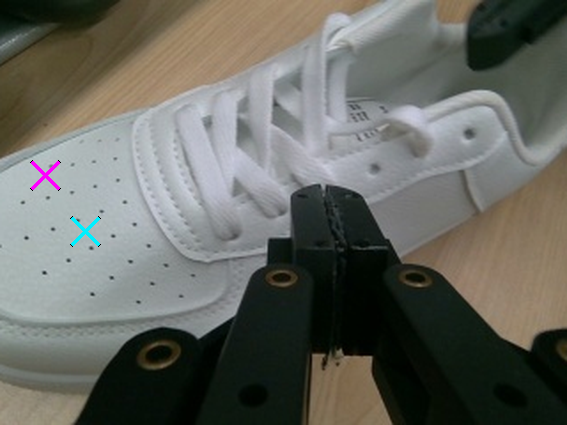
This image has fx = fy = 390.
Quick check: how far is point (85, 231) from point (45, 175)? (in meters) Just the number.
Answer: 0.026
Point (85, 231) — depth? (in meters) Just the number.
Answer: 0.127
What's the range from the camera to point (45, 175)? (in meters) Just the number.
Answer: 0.132
